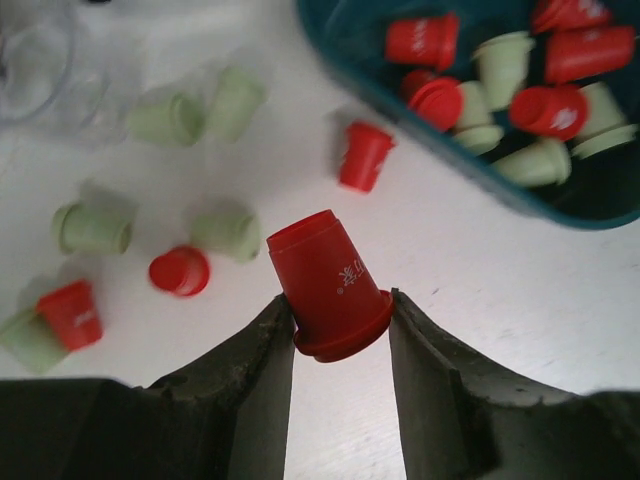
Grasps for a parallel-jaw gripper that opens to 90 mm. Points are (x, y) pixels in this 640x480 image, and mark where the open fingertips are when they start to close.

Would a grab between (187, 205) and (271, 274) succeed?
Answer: Yes

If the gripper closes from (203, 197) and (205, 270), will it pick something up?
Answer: No

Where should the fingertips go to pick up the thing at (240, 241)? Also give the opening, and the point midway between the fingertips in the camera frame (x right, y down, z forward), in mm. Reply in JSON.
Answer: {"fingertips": [[214, 198], [247, 278]], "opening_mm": 61, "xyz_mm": [-64, -2, 277]}

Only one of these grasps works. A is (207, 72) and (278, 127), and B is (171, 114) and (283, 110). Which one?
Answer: A

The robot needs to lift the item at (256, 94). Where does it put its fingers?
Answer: [[217, 173], [250, 51]]

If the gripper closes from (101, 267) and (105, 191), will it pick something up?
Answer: Yes

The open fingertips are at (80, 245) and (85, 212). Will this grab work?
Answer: No

